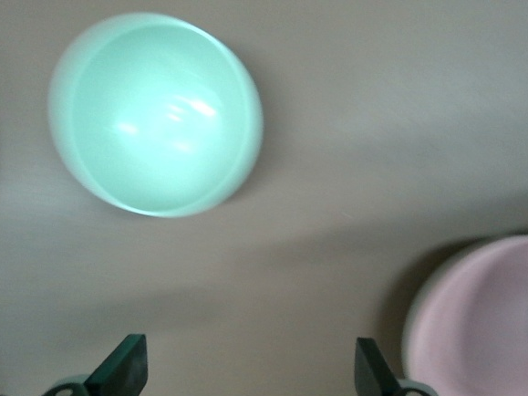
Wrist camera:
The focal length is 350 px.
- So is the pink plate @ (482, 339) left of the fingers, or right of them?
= right
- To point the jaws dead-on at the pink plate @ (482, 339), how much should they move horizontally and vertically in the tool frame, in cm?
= 20.9 right, 6.3 down
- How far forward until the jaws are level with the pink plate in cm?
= 16.4
